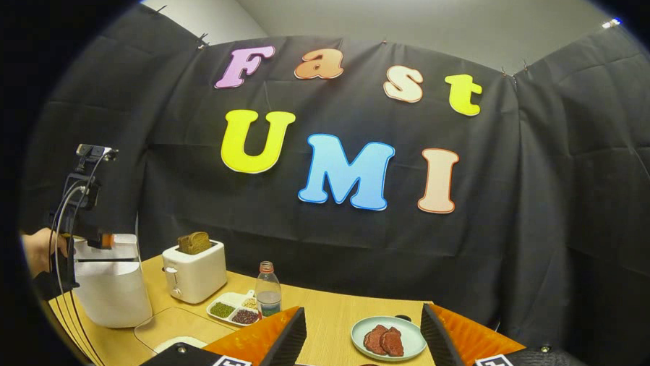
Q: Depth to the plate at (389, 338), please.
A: Around 41.2 cm.
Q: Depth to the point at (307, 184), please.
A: Around 91.4 cm.
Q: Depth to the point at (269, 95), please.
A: Around 98.7 cm.
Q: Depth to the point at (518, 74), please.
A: Around 81.0 cm.
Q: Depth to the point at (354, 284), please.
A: Around 82.4 cm.
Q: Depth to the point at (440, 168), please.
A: Around 83.5 cm.
